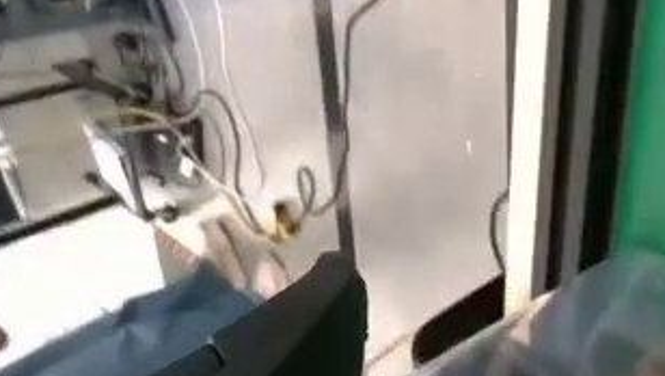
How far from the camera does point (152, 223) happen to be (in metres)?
3.091

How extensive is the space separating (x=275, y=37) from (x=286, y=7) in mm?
119

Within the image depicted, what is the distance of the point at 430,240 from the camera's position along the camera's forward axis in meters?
1.768

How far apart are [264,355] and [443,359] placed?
11.5cm

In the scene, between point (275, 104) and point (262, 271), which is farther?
point (262, 271)

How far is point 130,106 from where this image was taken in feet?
9.307

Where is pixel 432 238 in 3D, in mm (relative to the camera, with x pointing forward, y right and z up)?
(1760, 257, -128)

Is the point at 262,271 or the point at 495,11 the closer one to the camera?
the point at 495,11

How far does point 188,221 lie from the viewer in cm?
304.0

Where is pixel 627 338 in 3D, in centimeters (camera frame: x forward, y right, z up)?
(18.3, 8.1, -4.2)

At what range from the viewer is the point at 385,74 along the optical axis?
1677mm

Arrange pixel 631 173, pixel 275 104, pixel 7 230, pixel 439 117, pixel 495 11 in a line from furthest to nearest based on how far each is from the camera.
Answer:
pixel 7 230 > pixel 275 104 > pixel 439 117 > pixel 495 11 > pixel 631 173

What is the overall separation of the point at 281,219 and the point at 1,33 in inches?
43.80

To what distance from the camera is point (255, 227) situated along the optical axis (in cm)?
255.9

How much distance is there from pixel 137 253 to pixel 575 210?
10.944ft

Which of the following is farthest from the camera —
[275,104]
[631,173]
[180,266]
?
[180,266]

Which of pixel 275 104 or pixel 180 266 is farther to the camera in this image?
pixel 180 266

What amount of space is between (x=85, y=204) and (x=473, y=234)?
2.027 m

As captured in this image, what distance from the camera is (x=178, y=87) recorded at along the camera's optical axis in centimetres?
264.4

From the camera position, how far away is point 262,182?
239.2 cm

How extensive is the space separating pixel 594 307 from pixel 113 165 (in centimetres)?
287.0

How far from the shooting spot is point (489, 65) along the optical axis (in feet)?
4.578

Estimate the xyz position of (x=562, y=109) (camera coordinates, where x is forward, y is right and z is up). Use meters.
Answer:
(0.214, 0.073, 0.025)
